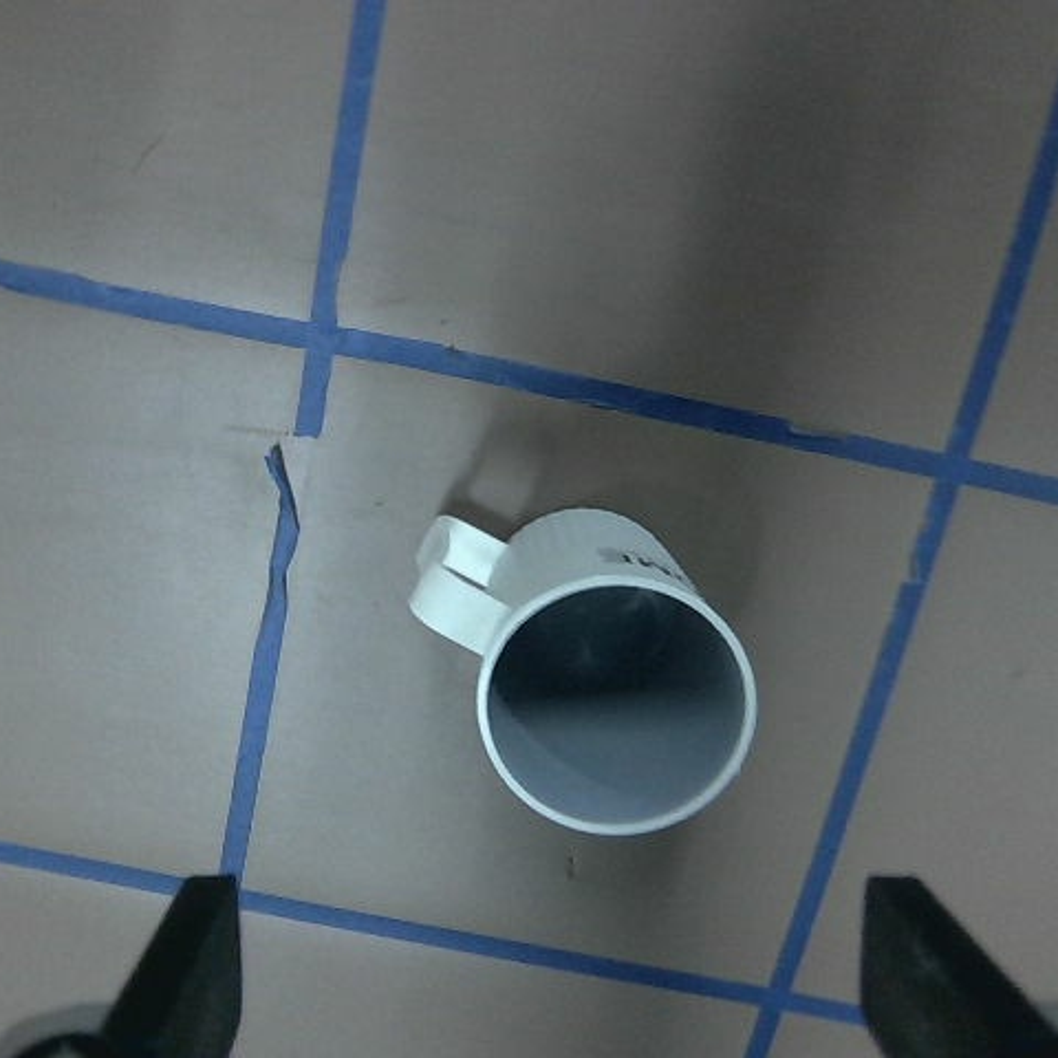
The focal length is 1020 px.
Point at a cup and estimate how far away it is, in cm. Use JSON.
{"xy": [618, 693], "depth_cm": 39.6}
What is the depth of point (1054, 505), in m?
0.389
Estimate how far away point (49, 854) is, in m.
0.429
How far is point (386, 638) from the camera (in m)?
0.404
